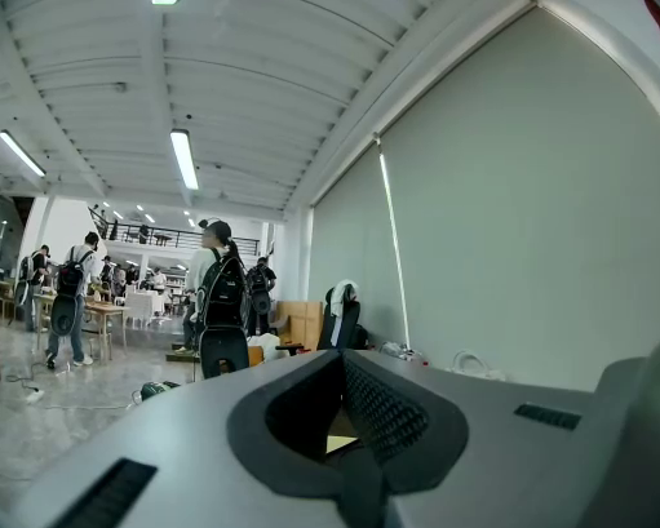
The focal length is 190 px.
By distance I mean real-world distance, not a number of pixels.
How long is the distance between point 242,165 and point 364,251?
7.932 feet

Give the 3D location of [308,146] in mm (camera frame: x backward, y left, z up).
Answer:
(-2493, 326, 1656)

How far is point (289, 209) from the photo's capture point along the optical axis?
400.9 centimetres

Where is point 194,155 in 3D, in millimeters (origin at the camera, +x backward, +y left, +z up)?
(-2403, 2068, 1611)

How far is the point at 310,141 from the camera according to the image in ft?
7.857

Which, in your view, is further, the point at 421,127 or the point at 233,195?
the point at 233,195

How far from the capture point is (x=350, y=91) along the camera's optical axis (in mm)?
1647

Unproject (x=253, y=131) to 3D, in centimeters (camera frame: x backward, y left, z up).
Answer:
(-215.0, 100.7, 170.8)

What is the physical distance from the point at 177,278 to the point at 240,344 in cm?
481.2

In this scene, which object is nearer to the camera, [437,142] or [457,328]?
[457,328]

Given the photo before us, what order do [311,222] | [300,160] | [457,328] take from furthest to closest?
[311,222] > [300,160] > [457,328]

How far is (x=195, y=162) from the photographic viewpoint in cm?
254.0

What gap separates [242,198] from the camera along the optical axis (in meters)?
3.740

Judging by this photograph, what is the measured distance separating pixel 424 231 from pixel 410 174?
0.537 m

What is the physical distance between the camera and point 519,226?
2.487ft

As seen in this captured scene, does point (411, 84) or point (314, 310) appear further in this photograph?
point (314, 310)

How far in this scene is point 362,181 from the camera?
2.124 metres

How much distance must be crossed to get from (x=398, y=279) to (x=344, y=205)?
1.305m

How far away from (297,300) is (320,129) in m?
2.505

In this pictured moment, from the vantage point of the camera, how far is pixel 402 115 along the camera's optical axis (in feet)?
5.081

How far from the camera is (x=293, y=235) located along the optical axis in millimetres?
3613

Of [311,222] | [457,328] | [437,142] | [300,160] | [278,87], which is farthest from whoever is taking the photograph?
[311,222]

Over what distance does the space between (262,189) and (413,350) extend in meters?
3.576
